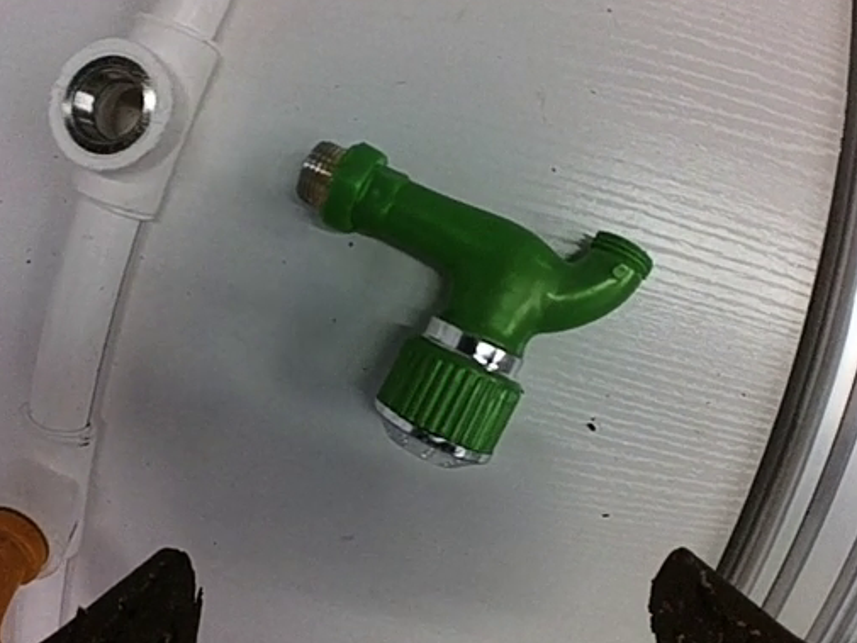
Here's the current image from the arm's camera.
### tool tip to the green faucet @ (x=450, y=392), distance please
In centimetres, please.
6.5

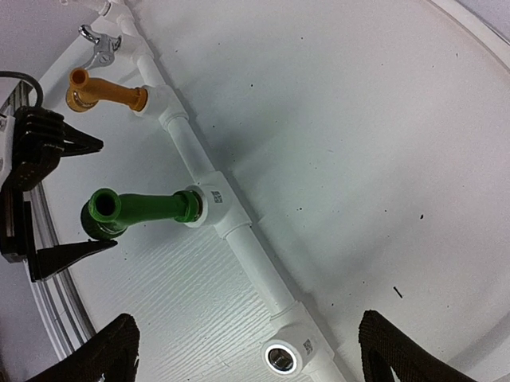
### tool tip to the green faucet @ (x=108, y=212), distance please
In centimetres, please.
12.9

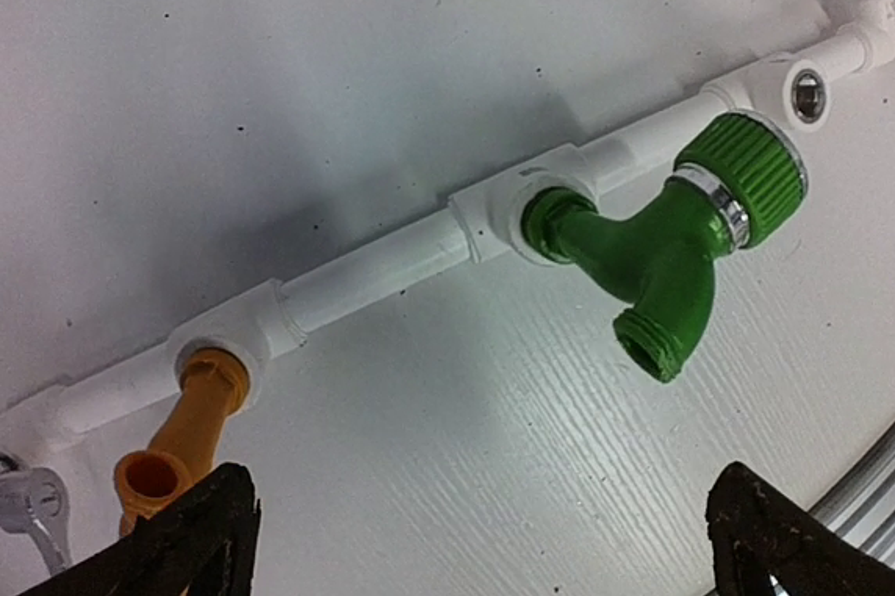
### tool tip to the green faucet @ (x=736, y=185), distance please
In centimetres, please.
10.3

